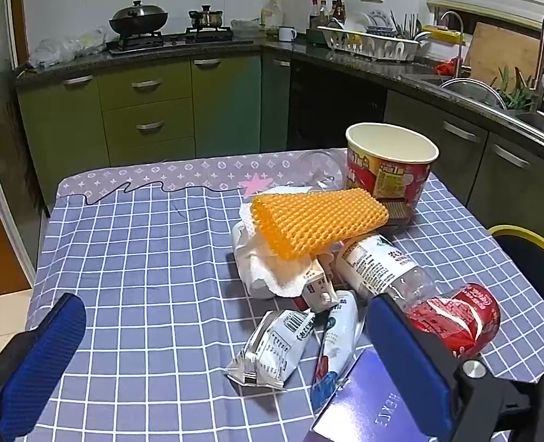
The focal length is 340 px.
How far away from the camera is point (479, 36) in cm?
111.0

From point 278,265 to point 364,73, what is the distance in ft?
3.435

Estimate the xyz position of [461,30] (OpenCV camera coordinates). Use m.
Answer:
(0.890, -0.825, 1.182)

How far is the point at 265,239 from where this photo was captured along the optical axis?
0.290 meters

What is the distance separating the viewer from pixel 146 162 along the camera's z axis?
167.2 cm

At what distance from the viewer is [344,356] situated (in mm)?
258

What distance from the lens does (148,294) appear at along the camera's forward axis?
0.329 m

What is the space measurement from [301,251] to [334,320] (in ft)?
0.238

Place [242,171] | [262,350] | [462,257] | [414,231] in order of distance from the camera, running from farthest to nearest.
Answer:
[242,171] > [414,231] > [462,257] > [262,350]

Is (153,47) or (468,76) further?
(153,47)

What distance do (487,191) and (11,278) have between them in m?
1.691

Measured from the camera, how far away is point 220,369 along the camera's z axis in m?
0.266

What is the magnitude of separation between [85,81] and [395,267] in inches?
60.65

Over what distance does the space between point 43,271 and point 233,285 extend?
0.235 metres

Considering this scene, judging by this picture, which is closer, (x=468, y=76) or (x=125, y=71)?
(x=468, y=76)

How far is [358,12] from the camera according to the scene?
5.367 ft

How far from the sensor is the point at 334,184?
0.540 metres

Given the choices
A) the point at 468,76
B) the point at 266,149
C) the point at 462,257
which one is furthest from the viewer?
the point at 266,149

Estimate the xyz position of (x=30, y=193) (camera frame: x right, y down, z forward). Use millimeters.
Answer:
(-1122, -118, 1294)

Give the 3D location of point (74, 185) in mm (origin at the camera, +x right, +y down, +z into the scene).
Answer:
(-302, -52, 459)

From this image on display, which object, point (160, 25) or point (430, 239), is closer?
point (430, 239)

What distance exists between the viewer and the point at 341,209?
0.326 metres

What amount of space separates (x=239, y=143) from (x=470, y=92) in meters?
1.258
